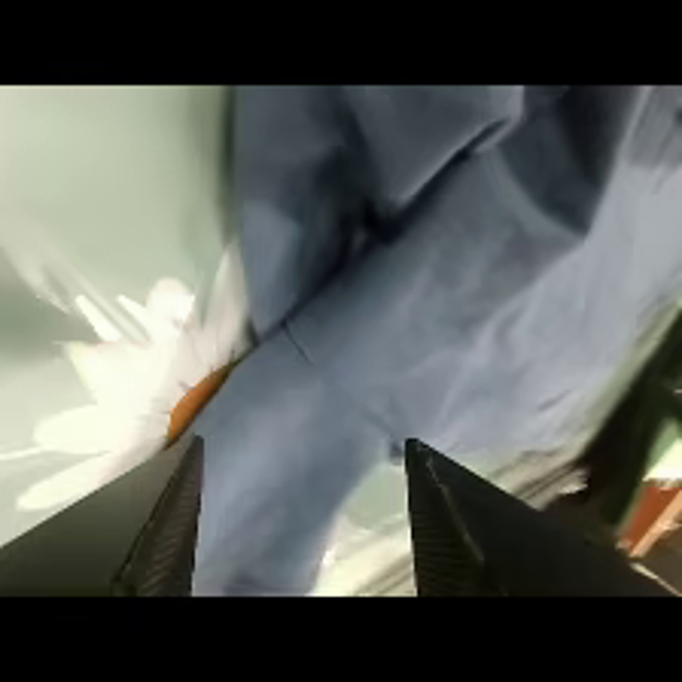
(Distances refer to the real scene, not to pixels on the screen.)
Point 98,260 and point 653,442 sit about 0.711 meters from each other.
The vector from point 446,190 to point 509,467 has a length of 0.361 meters.
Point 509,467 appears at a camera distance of 0.553 meters.
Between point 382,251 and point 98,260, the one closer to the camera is point 98,260.
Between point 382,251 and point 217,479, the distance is 0.088 meters.
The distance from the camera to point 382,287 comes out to 0.231 meters.
